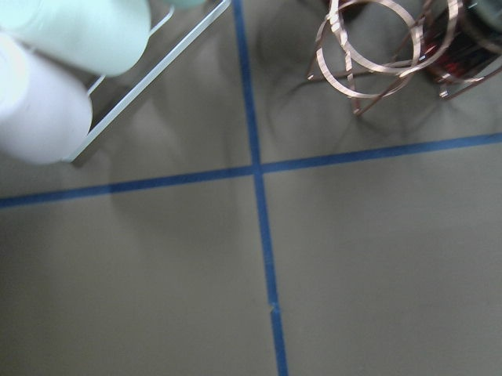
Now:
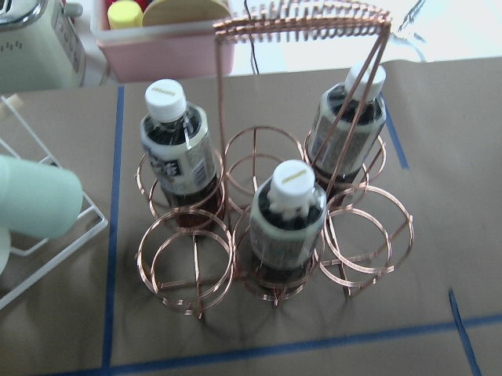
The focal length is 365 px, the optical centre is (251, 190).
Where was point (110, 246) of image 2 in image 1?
[237, 31]
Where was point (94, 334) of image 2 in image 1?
[238, 132]
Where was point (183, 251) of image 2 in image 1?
[327, 39]
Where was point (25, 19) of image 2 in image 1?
out of view
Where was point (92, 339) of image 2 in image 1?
[236, 137]
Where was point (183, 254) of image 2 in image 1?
[327, 44]
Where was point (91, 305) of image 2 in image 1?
[228, 100]
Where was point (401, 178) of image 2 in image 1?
out of view
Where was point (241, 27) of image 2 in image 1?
out of view
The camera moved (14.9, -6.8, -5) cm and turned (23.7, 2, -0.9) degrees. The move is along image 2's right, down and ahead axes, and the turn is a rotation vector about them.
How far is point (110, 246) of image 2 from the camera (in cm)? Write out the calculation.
Match in image 1: (237, 31)
Lens distortion: small
Corrected for the turn = (237, 31) rotated by (-23.7, -2, 0.9) degrees = (227, 191)
Shift in x = 227 - 110 = 117 px
Pixels from centre = 227 - 251 = -24 px
Depth = (focal length * move right - pixels from centre * move ahead) / shift = (365 * 14.9 - (-24) * (-5)) / 117 = (5438.5 - 120) / 117 = 5318.5 / 117 = 45.5 cm
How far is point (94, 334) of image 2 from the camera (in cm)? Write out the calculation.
Match in image 1: (238, 132)
Lens distortion: small
Corrected for the turn = (238, 132) rotated by (-23.7, -2, 0.9) degrees = (224, 285)
Shift in x = 224 - 94 = 130 px
Pixels from centre = 224 - 251 = -27 px
Depth = (focal length * move right - pixels from centre * move ahead) / shift = (365 * 14.9 - (-27) * (-5)) / 130 = (5438.5 - 135) / 130 = 5303.5 / 130 = 40.8 cm
